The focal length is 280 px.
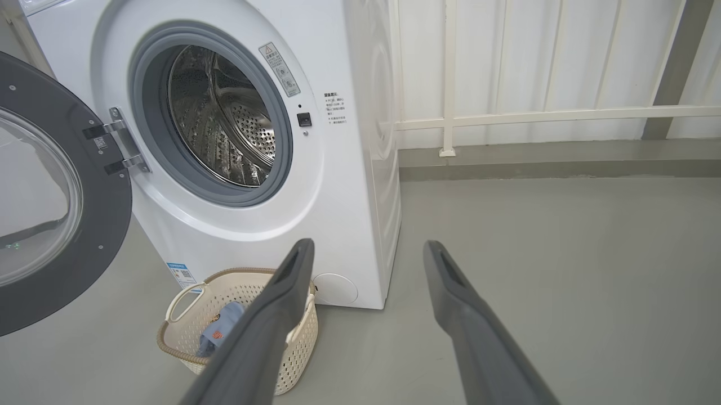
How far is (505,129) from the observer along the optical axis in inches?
47.78

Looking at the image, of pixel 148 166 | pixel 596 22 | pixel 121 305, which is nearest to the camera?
pixel 148 166

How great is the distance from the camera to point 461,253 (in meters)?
0.768

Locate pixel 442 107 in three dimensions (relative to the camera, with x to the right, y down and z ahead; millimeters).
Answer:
(349, -383, 1157)

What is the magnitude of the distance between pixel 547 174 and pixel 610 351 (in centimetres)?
74.1

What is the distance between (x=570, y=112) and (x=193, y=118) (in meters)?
1.221

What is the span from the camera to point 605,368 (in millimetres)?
454

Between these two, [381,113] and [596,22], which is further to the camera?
[596,22]

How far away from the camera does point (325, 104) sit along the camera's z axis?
1.361ft

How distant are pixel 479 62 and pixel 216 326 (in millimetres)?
1191

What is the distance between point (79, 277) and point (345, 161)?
531 mm

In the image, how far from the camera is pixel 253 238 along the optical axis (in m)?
0.600

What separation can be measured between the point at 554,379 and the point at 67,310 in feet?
3.992

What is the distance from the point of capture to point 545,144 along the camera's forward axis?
1.184m

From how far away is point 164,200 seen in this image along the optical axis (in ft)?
2.008

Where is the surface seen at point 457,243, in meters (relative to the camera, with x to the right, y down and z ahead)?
(0.288, 0.127, 0.809)

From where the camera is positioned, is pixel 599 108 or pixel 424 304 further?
pixel 599 108

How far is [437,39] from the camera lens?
40.95 inches

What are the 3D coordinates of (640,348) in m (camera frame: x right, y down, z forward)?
(0.504, 0.266, 0.472)

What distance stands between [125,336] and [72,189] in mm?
424

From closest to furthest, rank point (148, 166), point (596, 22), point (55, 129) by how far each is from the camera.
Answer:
point (55, 129) < point (148, 166) < point (596, 22)

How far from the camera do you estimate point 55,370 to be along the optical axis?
601 mm

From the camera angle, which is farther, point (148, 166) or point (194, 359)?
point (148, 166)
